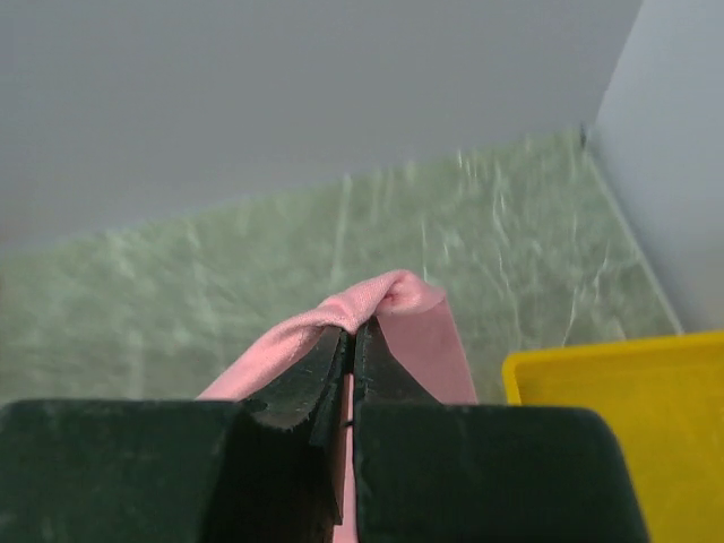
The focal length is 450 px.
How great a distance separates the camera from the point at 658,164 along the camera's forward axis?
1.681ft

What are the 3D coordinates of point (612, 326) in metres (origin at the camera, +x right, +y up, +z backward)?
(0.273, -0.064, -0.500)

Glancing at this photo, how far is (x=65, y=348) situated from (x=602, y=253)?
2.283 feet

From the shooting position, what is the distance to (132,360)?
0.558 m

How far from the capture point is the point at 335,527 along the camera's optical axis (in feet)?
0.261

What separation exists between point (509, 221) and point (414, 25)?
0.858 ft

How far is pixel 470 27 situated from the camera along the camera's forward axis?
47.1 cm

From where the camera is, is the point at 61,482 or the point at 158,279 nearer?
the point at 61,482

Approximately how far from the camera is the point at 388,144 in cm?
60.5

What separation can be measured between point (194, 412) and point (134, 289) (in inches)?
25.66

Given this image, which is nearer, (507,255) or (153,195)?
(507,255)

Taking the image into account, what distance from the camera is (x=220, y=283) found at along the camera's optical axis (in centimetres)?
59.2

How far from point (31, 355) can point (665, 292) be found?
80.1 cm

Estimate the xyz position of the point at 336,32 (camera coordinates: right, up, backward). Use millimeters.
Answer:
(-35, 242, -451)

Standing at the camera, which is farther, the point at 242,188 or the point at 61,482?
the point at 242,188

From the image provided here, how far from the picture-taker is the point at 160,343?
0.564 metres

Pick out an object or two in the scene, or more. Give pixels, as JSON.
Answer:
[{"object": "yellow bin", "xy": [611, 419]}]

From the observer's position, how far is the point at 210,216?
0.644 meters
